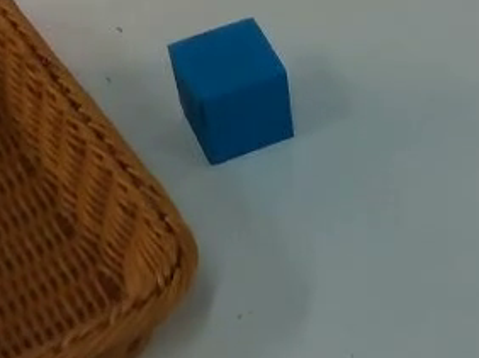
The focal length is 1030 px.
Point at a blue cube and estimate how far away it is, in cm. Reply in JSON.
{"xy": [228, 70], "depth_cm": 53.7}
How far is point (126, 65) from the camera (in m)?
0.618
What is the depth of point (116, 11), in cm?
64.8
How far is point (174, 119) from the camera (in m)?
0.589
